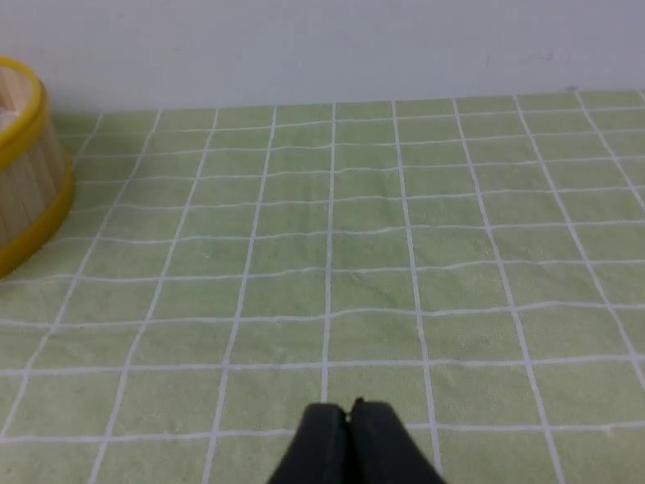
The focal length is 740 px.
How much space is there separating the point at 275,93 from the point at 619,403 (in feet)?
1.244

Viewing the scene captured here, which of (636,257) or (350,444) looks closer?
(350,444)

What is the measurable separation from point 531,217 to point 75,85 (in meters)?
0.380

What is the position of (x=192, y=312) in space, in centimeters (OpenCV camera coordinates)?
(-6.7, 3.6, 38.5)

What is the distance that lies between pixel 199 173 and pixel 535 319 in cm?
25.7

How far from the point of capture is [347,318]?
1.222 ft

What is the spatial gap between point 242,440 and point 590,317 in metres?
0.179

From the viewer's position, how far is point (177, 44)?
1.917 feet

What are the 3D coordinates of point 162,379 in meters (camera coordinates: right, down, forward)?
(-0.074, 0.064, 0.345)

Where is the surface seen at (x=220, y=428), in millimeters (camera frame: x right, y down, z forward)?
(-43, 79, 316)

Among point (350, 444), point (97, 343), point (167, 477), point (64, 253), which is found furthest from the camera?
point (64, 253)

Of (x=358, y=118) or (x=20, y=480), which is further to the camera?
(x=358, y=118)

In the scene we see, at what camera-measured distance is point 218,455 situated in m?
0.303

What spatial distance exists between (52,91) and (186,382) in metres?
0.364

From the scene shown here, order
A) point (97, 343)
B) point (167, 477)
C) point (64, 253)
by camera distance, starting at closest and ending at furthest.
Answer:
point (167, 477) → point (97, 343) → point (64, 253)

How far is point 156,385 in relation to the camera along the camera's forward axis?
1.118 feet

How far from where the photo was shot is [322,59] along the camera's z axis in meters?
0.583

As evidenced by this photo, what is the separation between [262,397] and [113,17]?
36.8 cm

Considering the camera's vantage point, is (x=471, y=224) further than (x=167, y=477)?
Yes

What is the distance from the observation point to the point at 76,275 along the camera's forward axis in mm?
420

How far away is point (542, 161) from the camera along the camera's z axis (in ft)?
1.651

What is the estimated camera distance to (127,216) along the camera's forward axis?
1.552ft

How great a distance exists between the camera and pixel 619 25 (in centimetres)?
55.9
